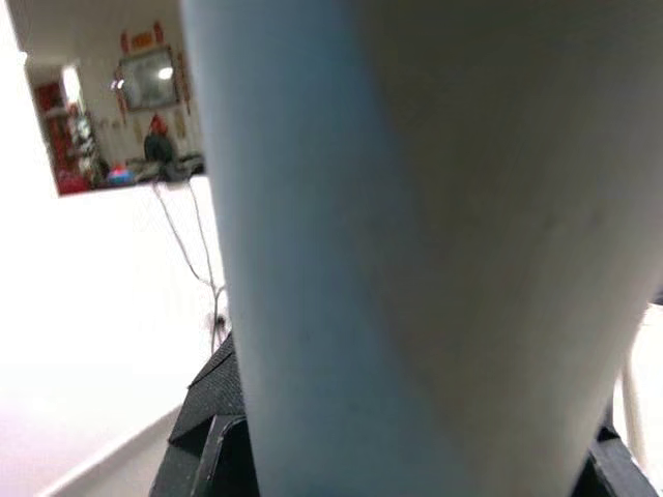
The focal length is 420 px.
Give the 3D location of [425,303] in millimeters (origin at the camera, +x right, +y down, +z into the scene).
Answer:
(12, 7, 52)

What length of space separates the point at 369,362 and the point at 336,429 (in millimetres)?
13

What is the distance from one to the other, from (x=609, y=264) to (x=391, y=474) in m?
0.043

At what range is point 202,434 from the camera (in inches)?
2.86

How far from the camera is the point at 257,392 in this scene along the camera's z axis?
63mm

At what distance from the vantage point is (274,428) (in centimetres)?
6.3

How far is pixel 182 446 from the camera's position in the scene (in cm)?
7.2

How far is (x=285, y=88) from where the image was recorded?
0.160ft

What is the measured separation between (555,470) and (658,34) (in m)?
0.062

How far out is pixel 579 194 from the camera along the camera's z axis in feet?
0.162

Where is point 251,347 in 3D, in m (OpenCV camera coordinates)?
(-0.012, 0.015, 0.062)

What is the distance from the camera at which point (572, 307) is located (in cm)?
5.3

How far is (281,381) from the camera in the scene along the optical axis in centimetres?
6.0

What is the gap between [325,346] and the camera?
5.6cm

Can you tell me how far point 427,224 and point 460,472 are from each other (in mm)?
40

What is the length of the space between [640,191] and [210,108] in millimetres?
55

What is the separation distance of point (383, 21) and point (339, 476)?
6.4cm

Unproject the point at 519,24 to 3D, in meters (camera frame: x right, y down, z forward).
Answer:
(0.021, -0.024, 0.045)
